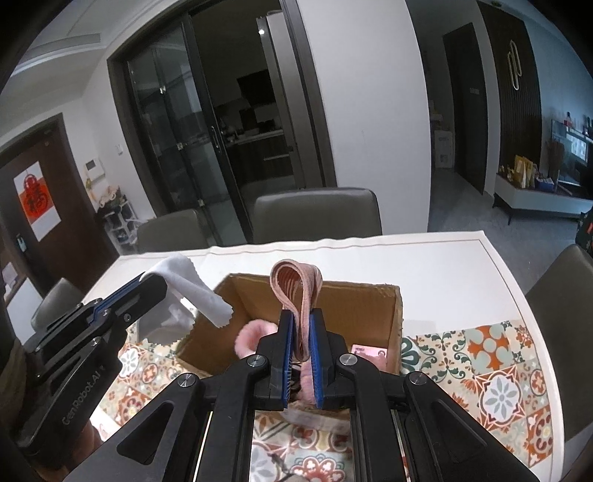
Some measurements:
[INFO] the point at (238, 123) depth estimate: 320.6 cm.
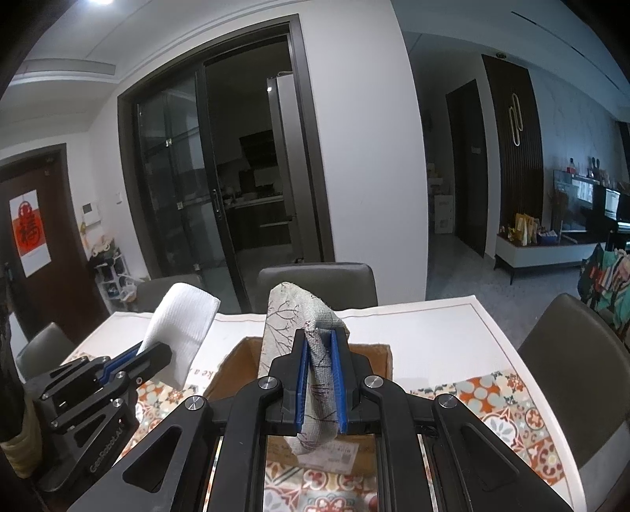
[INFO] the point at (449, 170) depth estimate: 293.0 cm.
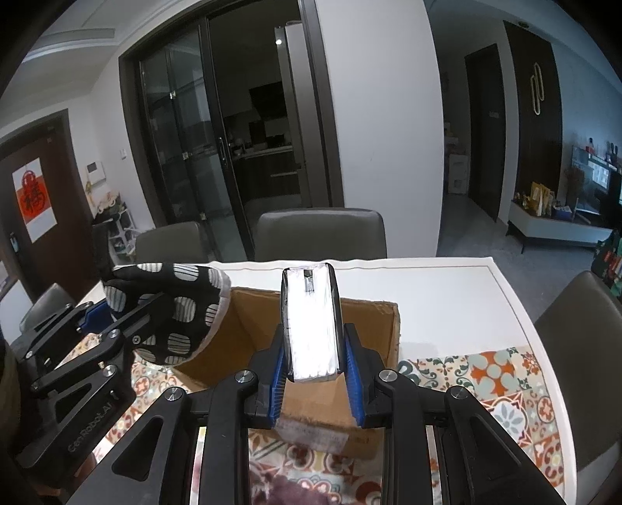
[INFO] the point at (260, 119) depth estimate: 308.1 cm.
